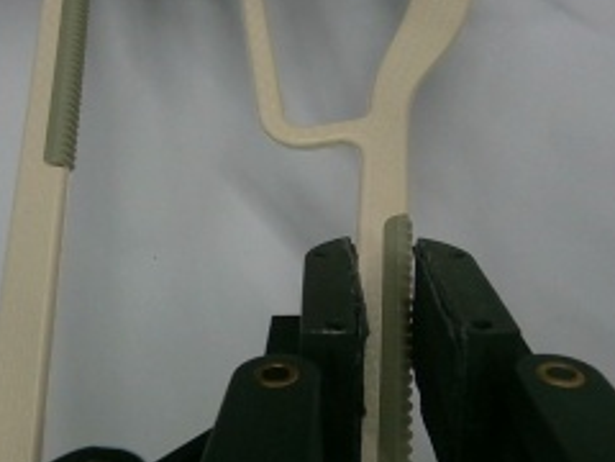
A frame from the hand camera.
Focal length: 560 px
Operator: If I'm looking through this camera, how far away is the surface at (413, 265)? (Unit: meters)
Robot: Somewhere near 0.10 m.
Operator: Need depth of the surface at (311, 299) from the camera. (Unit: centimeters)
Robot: It's roughly 8 cm from the lens.
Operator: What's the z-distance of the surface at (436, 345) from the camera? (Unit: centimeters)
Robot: It's about 8 cm away.
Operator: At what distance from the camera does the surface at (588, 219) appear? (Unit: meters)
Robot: Roughly 0.16 m from the viewpoint.
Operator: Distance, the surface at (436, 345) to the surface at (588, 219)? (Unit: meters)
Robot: Straight line: 0.10 m.
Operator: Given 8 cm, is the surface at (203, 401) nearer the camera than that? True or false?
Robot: false
